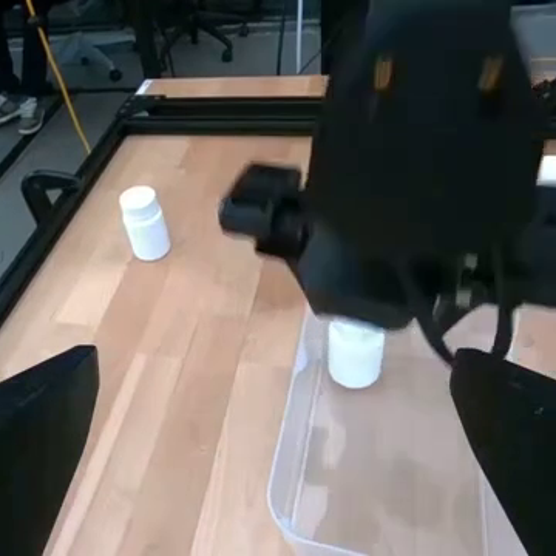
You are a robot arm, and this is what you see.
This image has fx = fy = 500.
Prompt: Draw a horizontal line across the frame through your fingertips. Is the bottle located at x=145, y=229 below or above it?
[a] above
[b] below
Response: [a]

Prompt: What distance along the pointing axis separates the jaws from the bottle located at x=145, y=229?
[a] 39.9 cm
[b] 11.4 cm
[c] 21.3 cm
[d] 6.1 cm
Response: [a]

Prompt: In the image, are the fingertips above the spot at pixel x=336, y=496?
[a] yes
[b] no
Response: [a]

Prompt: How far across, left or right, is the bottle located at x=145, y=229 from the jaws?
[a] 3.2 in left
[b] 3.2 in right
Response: [a]

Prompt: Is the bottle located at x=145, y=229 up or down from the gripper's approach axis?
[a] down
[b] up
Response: [a]

